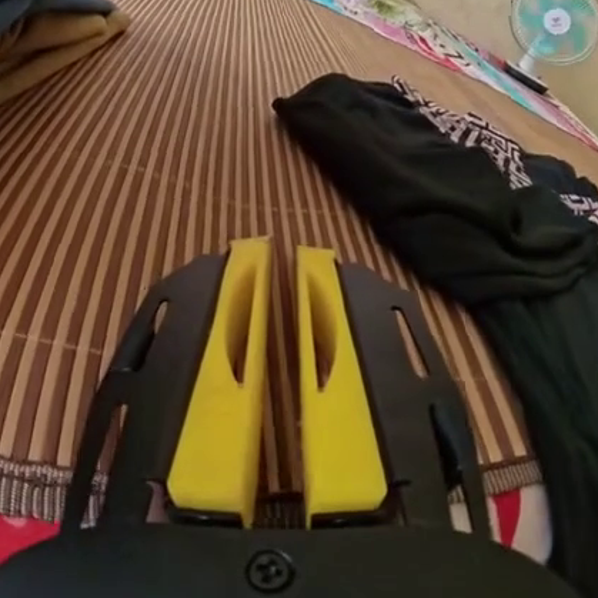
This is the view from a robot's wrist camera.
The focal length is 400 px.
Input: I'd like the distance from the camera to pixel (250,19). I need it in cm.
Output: 47.8 centimeters.
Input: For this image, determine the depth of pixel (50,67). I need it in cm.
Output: 23.5 centimeters.
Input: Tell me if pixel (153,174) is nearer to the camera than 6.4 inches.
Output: No.
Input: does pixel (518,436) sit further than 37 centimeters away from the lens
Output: No.
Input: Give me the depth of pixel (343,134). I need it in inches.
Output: 10.7 inches.
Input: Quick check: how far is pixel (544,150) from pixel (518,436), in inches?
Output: 28.6 inches.
